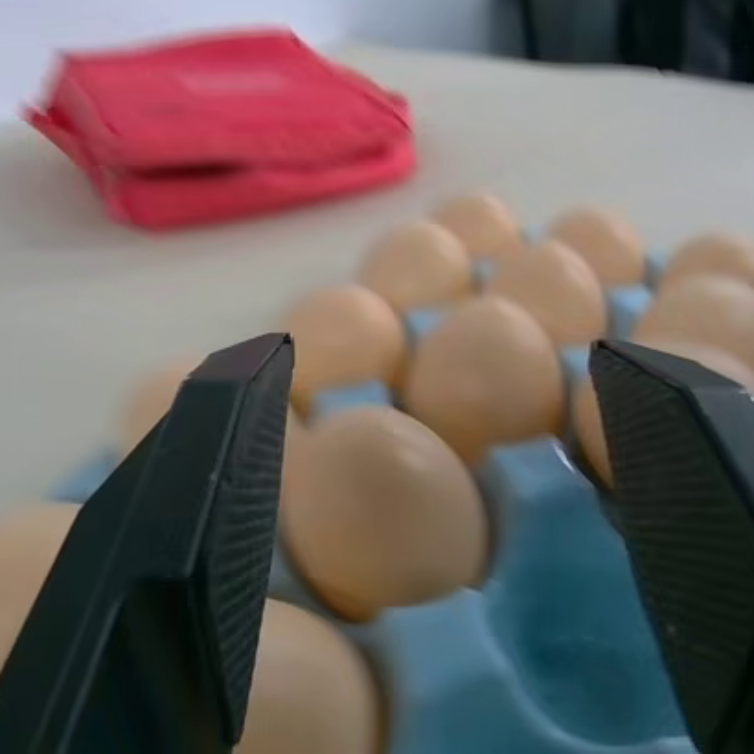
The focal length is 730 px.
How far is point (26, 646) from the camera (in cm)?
5.8
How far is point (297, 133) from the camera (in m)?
0.376
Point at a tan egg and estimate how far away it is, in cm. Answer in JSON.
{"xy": [377, 506], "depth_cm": 12.8}
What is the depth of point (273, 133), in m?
0.369
